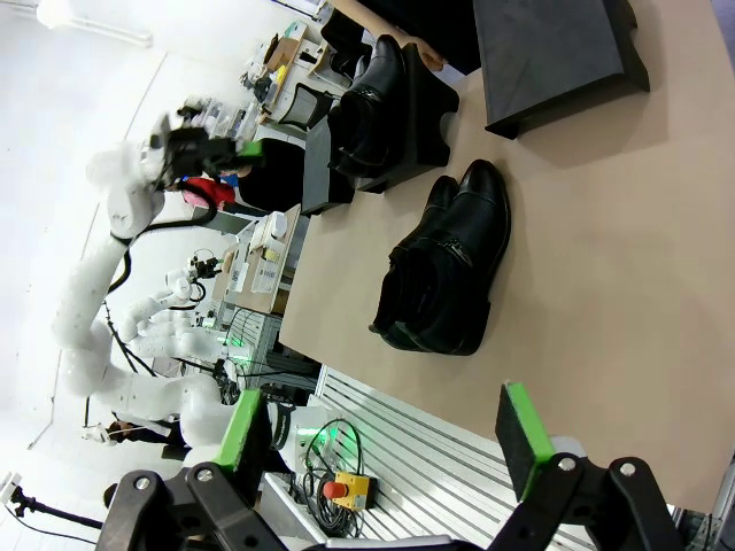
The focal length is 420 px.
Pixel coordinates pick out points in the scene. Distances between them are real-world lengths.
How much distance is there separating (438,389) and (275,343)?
1.768 metres

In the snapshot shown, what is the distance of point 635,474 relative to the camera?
8.9 centimetres

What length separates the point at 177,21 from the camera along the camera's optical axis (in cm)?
436.5

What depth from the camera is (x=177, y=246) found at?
476.9 cm

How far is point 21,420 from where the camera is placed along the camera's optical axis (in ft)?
11.332

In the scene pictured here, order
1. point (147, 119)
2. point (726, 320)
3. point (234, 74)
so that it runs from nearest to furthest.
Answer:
point (726, 320), point (147, 119), point (234, 74)

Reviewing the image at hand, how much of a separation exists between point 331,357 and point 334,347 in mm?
24

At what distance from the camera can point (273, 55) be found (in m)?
4.590

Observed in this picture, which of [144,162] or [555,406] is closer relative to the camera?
[555,406]

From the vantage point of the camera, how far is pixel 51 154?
155.06 inches

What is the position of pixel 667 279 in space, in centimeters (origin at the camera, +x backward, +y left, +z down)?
(-30.2, -26.5, -0.4)

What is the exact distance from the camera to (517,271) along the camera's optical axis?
47.8 centimetres

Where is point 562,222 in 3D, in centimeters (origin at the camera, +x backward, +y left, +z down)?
(-43.4, -22.0, -7.0)

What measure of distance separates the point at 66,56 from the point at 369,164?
19.681 ft

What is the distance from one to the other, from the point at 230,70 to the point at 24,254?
3.863m

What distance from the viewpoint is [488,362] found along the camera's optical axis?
478mm

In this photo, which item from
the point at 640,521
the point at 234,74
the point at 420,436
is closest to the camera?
the point at 640,521

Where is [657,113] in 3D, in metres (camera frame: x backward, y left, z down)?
(-0.336, -0.304, -0.180)

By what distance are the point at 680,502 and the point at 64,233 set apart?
18.033 feet

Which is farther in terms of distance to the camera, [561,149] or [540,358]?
[561,149]

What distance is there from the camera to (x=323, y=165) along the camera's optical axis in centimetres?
104.5

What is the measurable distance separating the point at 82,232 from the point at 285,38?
3.493 meters

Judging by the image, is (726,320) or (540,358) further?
(540,358)
